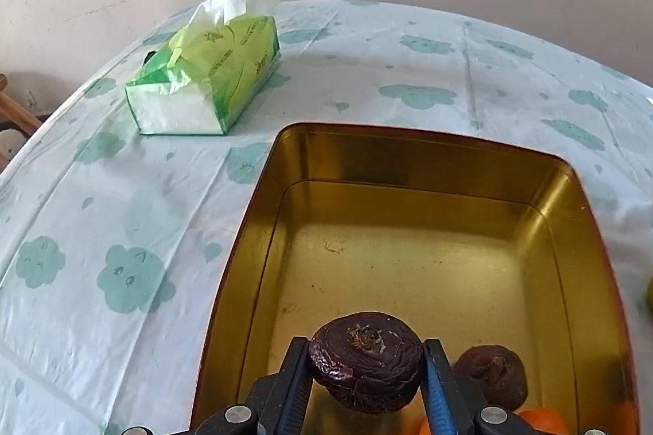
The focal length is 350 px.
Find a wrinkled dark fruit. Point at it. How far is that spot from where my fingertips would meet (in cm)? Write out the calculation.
Where the fingertips would meet: pixel (363, 347), depth ≈ 13.1 cm
Wrinkled dark fruit: pixel (367, 357), depth ≈ 10.9 cm
Forward = object depth - fingertip depth = 10.9 - 13.1 = -2.2 cm
Right of the fingertips ≈ 0.1 cm
Down from the fingertips ≈ -0.2 cm
Distance = √(forward² + right² + down²) = √((-2.2)² + 0.1² + (-0.2)²) = 2.2 cm
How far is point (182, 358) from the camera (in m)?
0.160
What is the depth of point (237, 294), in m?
0.145
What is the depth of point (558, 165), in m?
0.184
